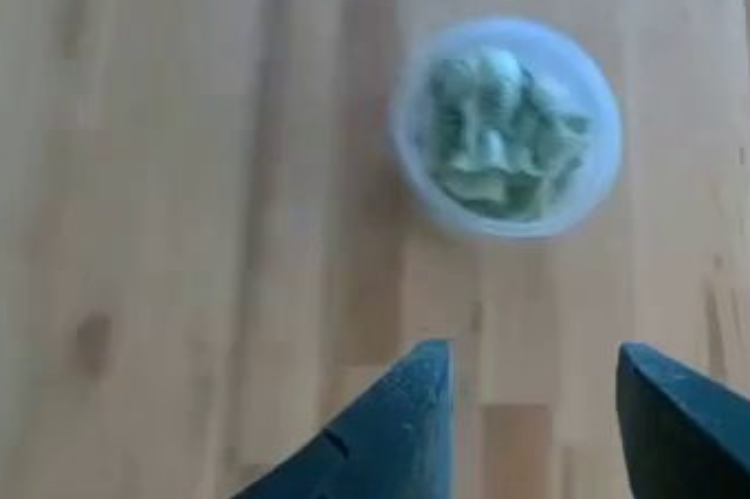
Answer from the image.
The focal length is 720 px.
### how wide the round plastic cup at x=548, y=53 is?
0.107 m.

### i need the depth for the round plastic cup at x=548, y=53
0.342 m.

